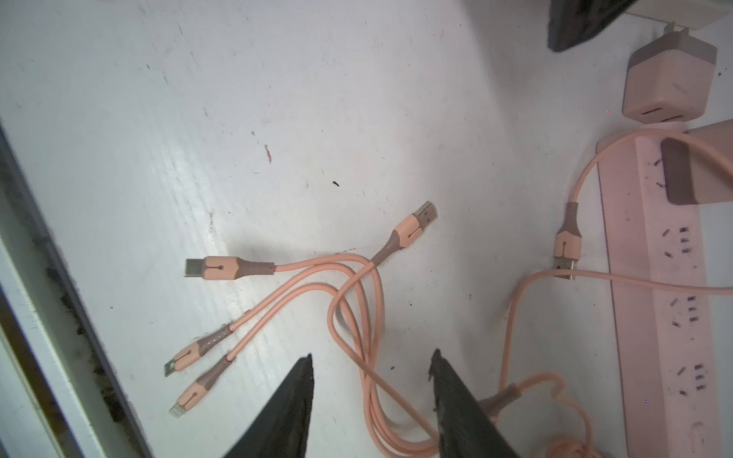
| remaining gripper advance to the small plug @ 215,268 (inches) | 1.7 |
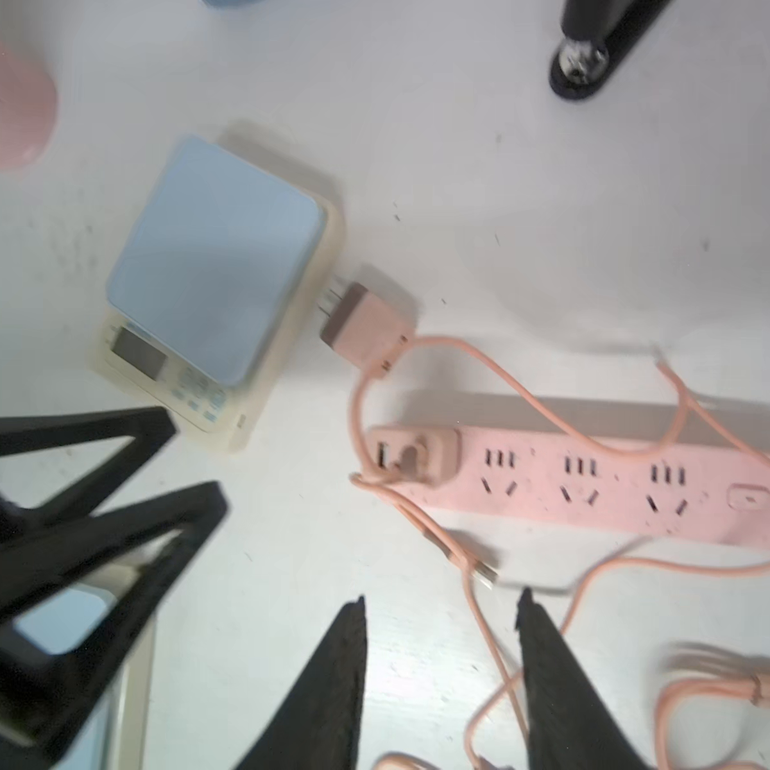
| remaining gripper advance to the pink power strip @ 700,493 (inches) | 4.2 |
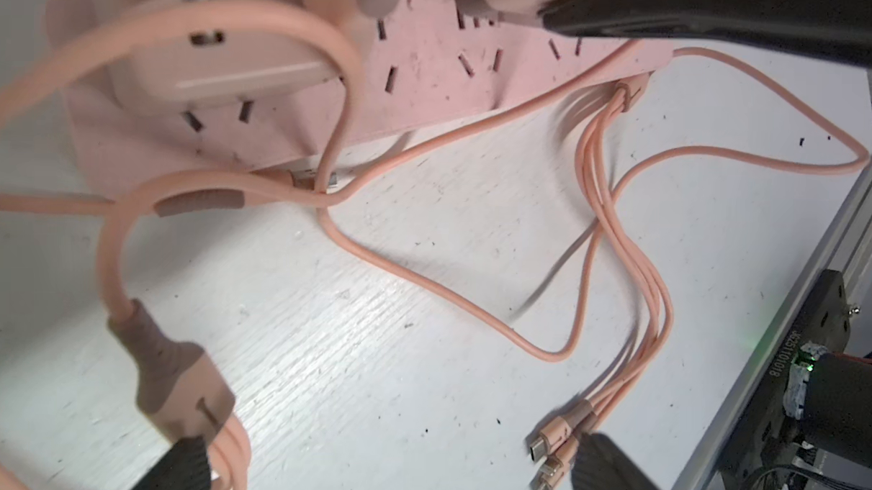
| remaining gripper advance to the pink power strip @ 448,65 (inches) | 3.4 |
